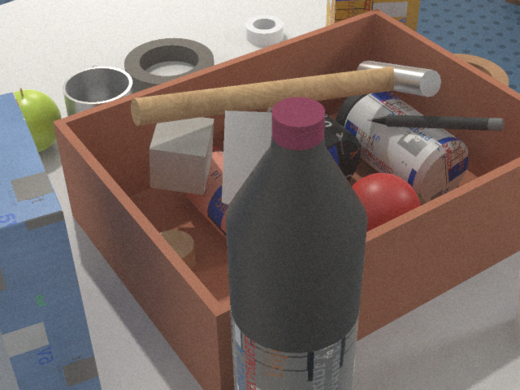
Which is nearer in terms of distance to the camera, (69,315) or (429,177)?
(69,315)

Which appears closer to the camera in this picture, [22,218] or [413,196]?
[22,218]

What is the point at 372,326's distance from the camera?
0.744 meters

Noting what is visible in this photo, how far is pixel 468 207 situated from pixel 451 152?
0.405 ft

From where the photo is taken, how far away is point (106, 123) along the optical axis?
827mm

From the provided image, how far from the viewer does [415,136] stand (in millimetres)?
848

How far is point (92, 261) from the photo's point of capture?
825 mm

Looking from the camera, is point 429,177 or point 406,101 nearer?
point 429,177

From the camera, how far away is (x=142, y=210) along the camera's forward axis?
879 millimetres

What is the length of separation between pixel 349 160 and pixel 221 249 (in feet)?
0.541

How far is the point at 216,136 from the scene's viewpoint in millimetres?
921

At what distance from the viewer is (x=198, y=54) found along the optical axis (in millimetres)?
1083

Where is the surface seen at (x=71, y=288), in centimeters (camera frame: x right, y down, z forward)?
(-13.6, 6.8, 60.7)

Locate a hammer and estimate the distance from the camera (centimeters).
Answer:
(283, 89), 80.7 centimeters

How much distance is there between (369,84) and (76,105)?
316mm

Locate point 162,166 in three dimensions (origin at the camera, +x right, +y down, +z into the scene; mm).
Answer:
(-92, -26, 787)

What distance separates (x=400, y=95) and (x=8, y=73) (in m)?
0.510

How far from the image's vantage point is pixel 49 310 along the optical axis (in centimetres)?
61.0
